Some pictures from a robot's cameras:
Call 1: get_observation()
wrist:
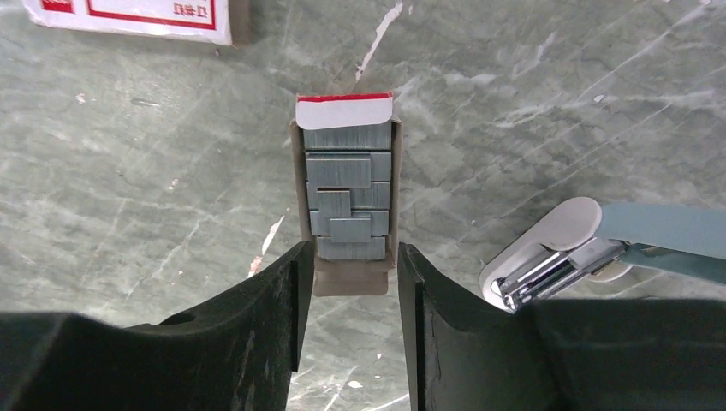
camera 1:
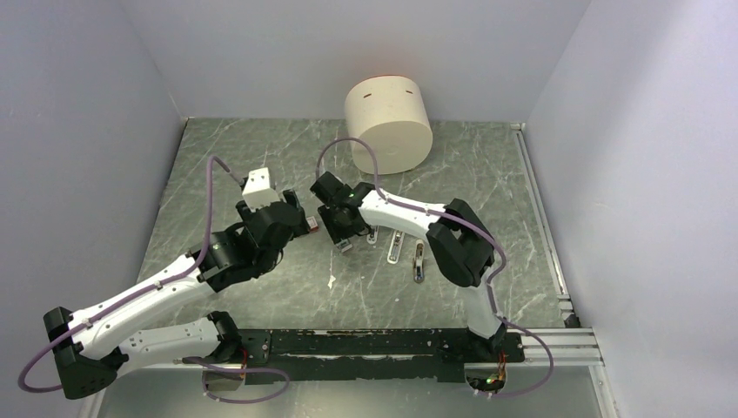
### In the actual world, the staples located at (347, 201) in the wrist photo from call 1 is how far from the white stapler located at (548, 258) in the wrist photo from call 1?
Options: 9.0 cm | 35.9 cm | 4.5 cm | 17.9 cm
9.0 cm

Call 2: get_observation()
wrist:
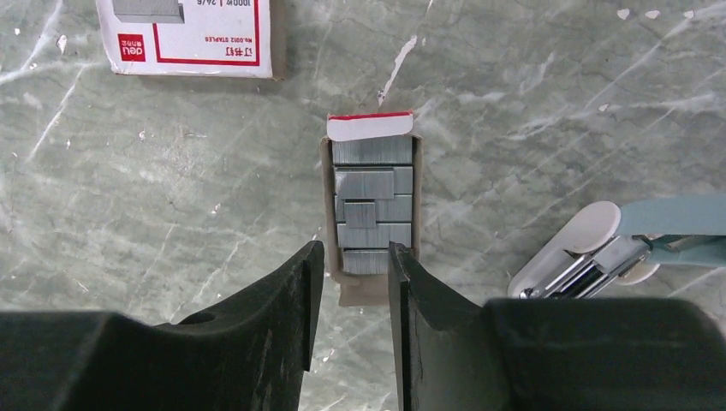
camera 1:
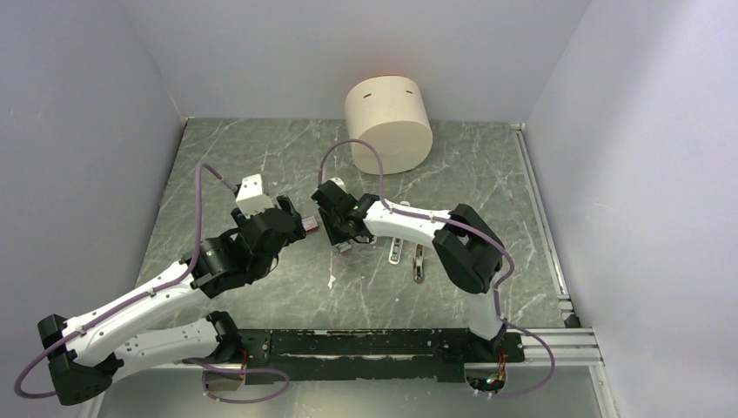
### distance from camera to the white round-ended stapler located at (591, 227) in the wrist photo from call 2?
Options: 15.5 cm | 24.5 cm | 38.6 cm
15.5 cm

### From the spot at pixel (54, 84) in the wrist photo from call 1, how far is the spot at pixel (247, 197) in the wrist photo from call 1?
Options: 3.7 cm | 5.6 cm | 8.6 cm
8.6 cm

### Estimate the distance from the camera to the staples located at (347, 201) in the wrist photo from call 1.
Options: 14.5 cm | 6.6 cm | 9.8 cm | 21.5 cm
14.5 cm

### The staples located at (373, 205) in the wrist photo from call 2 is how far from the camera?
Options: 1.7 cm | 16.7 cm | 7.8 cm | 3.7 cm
16.7 cm

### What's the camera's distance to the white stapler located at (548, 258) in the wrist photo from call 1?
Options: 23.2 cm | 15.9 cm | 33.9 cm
15.9 cm

